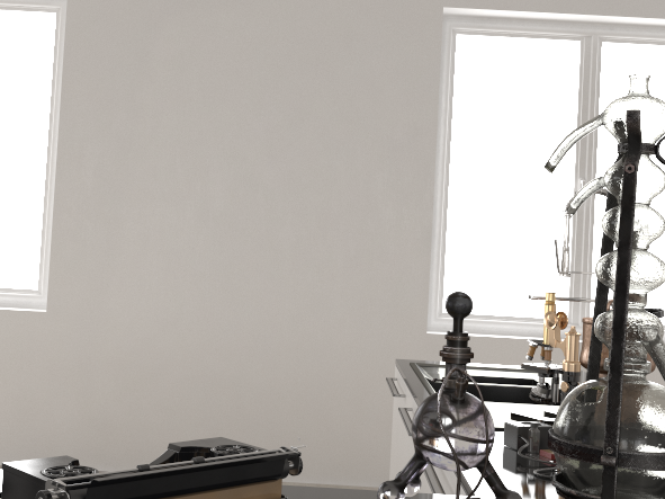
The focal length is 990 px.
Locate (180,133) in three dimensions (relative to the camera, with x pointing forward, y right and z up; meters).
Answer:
(5.37, -0.82, 0.63)

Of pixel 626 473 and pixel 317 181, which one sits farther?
pixel 317 181

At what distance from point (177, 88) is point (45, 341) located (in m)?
1.54

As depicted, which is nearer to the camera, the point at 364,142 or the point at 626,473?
the point at 626,473

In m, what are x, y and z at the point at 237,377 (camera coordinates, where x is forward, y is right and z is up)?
(5.37, -0.51, -0.69)

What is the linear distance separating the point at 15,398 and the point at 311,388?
159cm

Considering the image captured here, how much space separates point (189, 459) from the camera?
4.34 feet

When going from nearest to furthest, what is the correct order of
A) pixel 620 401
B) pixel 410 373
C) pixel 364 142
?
1. pixel 620 401
2. pixel 410 373
3. pixel 364 142

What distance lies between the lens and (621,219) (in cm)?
146

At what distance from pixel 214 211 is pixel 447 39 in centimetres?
161

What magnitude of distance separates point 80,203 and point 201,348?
3.36 ft

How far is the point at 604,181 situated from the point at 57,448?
4447mm

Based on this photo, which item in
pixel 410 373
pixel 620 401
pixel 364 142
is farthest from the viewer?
pixel 364 142

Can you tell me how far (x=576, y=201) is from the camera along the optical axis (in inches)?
62.1

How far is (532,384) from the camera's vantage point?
314 cm

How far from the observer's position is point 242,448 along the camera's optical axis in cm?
133

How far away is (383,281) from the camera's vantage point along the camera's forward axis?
17.6ft

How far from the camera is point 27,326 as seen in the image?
537cm

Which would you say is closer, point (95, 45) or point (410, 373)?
point (410, 373)

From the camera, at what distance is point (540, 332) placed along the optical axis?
5547 mm

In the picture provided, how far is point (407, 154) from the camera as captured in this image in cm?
537

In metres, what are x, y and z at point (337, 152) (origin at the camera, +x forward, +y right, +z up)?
(5.37, 0.02, 0.52)

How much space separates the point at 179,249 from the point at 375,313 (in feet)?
3.64
